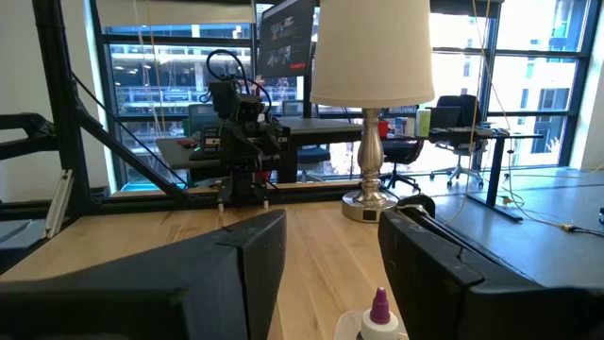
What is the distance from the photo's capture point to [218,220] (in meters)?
0.661

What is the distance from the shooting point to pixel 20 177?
279.7cm

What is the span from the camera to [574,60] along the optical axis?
12.858 ft

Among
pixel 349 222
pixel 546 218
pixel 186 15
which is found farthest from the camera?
pixel 186 15

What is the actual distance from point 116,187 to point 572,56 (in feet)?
18.487

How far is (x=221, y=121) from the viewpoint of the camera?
645 mm

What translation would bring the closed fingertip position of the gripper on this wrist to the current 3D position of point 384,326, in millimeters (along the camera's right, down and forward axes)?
(45, 94, 111)

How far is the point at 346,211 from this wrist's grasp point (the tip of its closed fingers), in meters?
0.578

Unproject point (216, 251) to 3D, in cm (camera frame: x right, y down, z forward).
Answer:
(-1.8, 1.6, 6.2)

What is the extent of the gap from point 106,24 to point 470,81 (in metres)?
4.023

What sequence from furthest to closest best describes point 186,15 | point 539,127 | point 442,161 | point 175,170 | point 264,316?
point 539,127 → point 442,161 → point 186,15 → point 175,170 → point 264,316

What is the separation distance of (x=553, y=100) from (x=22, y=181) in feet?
19.966

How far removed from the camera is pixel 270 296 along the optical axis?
3.19 inches

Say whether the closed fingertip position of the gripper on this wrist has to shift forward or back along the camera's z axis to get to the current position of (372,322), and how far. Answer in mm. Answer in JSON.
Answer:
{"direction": "forward", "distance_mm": 116}

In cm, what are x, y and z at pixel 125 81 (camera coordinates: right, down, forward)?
(-189.9, -92.5, 316.6)

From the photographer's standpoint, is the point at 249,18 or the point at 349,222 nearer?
the point at 349,222

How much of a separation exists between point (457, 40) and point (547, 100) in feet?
5.178

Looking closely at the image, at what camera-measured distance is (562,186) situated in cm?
355.2

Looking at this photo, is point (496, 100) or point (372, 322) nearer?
point (372, 322)

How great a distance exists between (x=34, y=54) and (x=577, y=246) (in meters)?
4.529

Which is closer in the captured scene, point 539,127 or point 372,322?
point 372,322

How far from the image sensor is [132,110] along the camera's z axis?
3246mm

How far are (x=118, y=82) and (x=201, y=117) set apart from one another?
3.314 feet

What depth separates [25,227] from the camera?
0.620 metres

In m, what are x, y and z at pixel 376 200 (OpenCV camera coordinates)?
(0.150, 0.066, 0.671)

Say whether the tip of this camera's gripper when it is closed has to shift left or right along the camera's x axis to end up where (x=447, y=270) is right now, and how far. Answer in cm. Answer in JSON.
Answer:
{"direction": "right", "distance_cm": 1.9}

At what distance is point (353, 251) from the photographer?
20.81 inches
